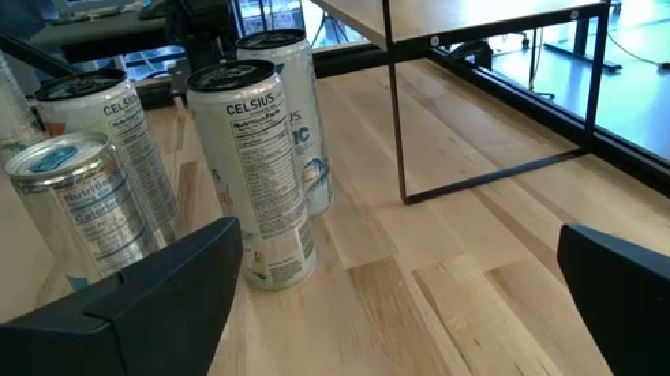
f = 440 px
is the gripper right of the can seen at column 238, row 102 yes
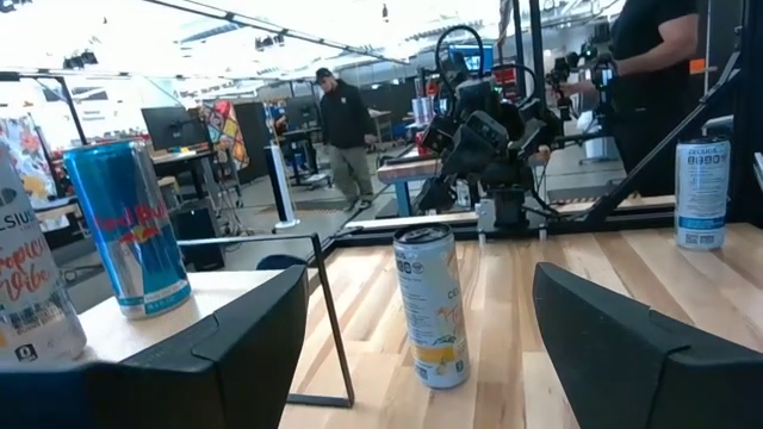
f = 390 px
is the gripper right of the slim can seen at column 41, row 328 yes
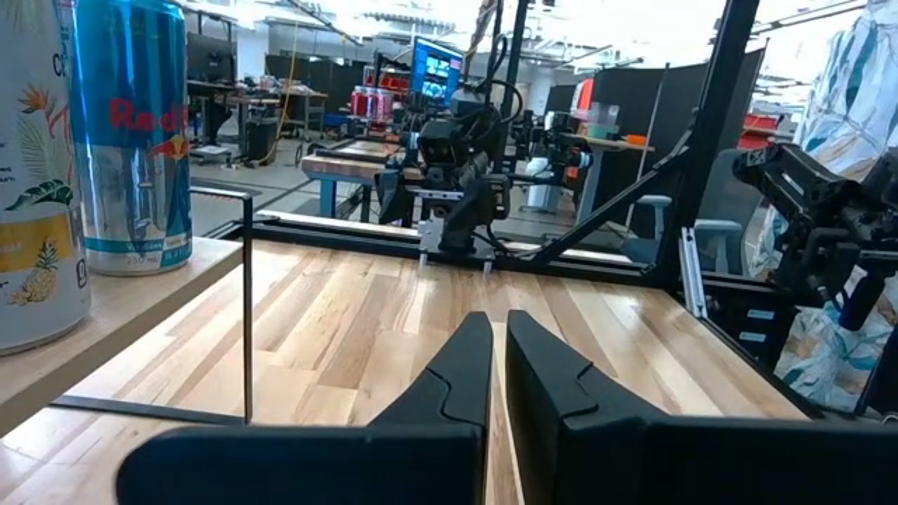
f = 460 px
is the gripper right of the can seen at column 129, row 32 yes
